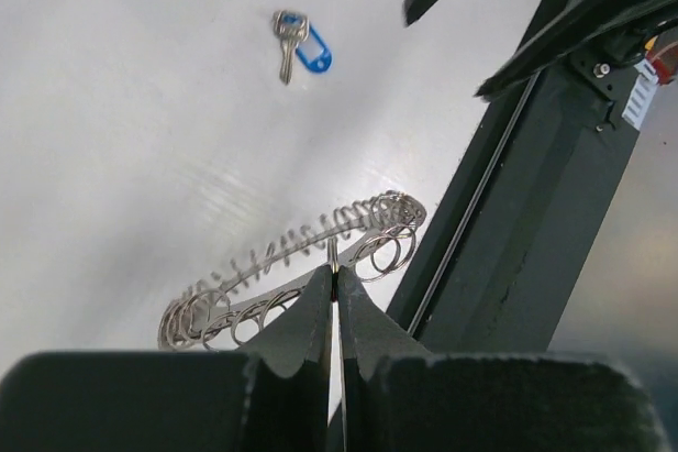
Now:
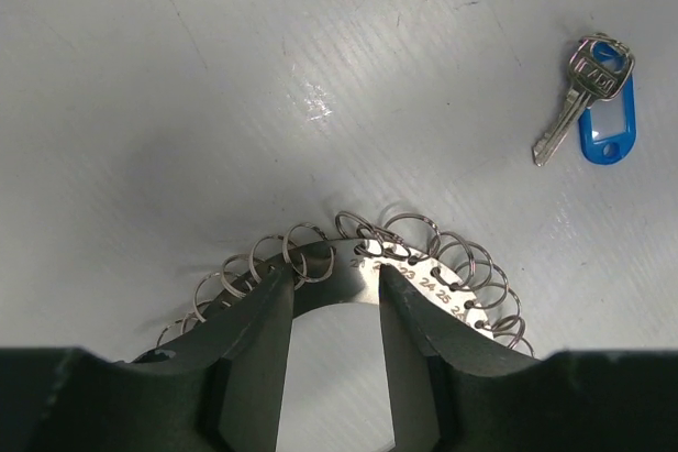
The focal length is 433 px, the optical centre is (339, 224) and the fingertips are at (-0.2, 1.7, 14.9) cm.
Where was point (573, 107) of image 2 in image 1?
[288, 50]
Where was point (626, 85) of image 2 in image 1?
[311, 30]
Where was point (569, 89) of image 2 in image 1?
[283, 42]
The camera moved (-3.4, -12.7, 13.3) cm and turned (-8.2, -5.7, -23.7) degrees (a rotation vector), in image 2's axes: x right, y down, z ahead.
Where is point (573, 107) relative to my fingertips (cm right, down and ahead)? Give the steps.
Same point in image 1: (288, 50)
Lens distortion: small
Without the rotation = (288, 50) rotated by (8.2, 5.7, 23.7) degrees = (421, -23)
Shift in x = 421 - 573 = -152 px
Pixels from centre = 421 - 339 = 82 px
Depth = (focal length × move right - pixels from centre × move ahead) / shift = (433 × (-3.4) - 82 × 13.3) / (-152) = (-1472.2 - 1090.6) / (-152) = -2562.8 / (-152) = 16.9 cm
Right of the camera = (x - centre x) × depth / focal length = (573 - 339) × 16.9 / 433 = 9.1 cm
Down from the camera = (y - centre y) × depth / focal length = (107 - 224) × 16.9 / 433 = -4.6 cm
From the fingertips = (right, down, depth) - fingertips = (9.1, -4.6, 16.9) - (-0.2, 1.7, 14.9) = (9.3, -6.3, 2.0) cm
Between the fingers? no
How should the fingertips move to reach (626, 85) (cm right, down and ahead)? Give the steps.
Same point in image 1: (311, 30)
Lens distortion: small
Without the rotation = (311, 30) rotated by (8.2, 5.7, 23.7) degrees = (453, -35)
Shift in x = 453 - 626 = -173 px
Pixels from centre = 453 - 339 = 114 px
Depth = (focal length × move right - pixels from centre × move ahead) / shift = (433 × (-3.4) - 114 × 13.3) / (-173) = (-1472.2 - 1516.2) / (-173) = -2988.4 / (-173) = 17.3 cm
Right of the camera = (x - centre x) × depth / focal length = (626 - 339) × 17.3 / 433 = 11.5 cm
Down from the camera = (y - centre y) × depth / focal length = (85 - 224) × 17.3 / 433 = -5.6 cm
From the fingertips = (right, down, depth) - fingertips = (11.5, -5.6, 17.3) - (-0.2, 1.7, 14.9) = (11.7, -7.3, 2.4) cm
Between the fingers? no
